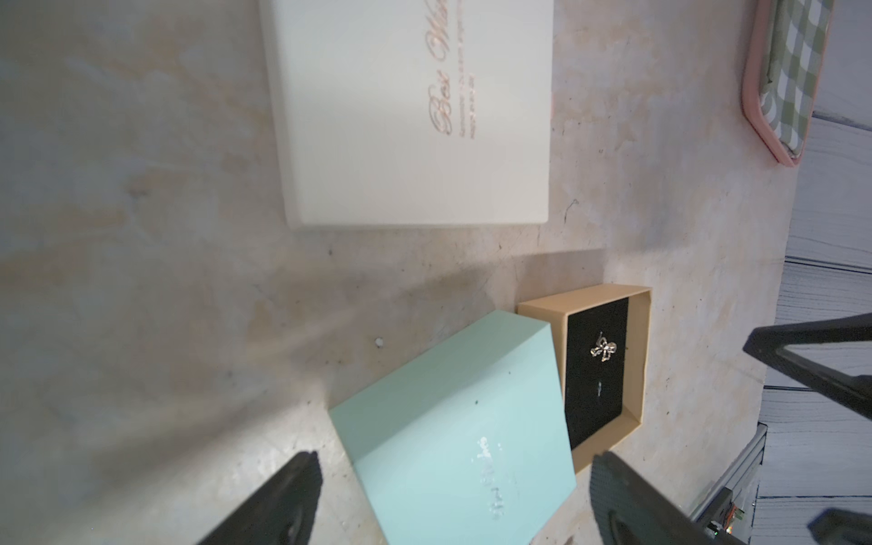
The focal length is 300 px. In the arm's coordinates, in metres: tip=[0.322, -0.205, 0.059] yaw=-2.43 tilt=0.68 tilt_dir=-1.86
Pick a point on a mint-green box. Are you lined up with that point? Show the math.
Mint-green box: pixel (453, 425)
Going straight down, the gripper lands at: (432, 446)
Error right in the image ≈ 0.009 m
Error up in the image ≈ 0.004 m
Image right, in the arm's axes = (cos(yaw), sin(yaw)) = (cos(-2.43), sin(-2.43)) = (-0.757, -0.653)
Image up, in the arm's axes = (-sin(yaw), cos(yaw)) = (0.653, -0.757)
Move = error right × image right + error up × image up = 0.009 × (-0.757, -0.653) + 0.004 × (0.653, -0.757) = (-0.004, -0.009) m
Goal = tip + move = (0.322, -0.205) + (-0.004, -0.009) = (0.318, -0.214) m
Distance to move = √((-0.004)² + (-0.009)²) = 0.010 m
Lined up (within 0.02 m)? 0.010 < 0.02, so yes
